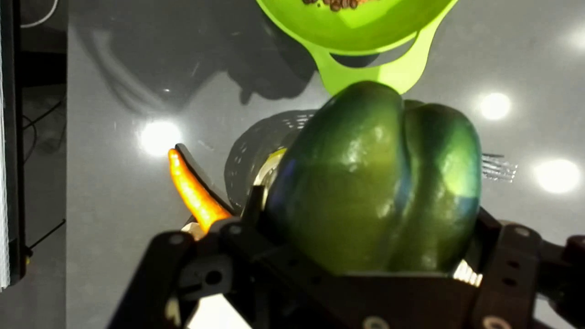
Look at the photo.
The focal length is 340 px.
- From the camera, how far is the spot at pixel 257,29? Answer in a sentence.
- Along the camera's viewing axis, the spot at pixel 257,29 is 33.8 centimetres out.
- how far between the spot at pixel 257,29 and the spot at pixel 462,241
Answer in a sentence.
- From the spot at pixel 257,29 to the spot at pixel 462,241 it is 29.1 centimetres.
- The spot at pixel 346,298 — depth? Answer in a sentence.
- In this image, the depth of the spot at pixel 346,298 is roughly 7.6 centimetres.
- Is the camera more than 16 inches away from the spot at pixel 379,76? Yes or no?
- no
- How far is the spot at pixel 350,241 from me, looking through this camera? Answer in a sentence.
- Looking through the camera, the spot at pixel 350,241 is about 11.1 centimetres away.
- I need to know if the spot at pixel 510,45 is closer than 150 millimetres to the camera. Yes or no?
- no
